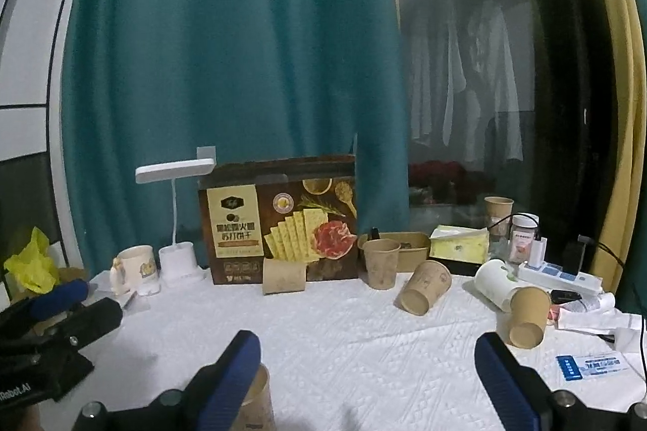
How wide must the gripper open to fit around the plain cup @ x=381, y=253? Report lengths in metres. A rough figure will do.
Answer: 0.06 m
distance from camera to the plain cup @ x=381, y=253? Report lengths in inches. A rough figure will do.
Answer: 23 in
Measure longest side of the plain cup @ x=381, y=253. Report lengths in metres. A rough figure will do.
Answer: 0.10 m
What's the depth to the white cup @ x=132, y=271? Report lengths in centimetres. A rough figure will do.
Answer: 56 cm
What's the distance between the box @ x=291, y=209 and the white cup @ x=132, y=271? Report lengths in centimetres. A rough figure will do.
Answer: 41 cm
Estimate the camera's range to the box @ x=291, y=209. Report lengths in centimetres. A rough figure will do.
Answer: 59 cm
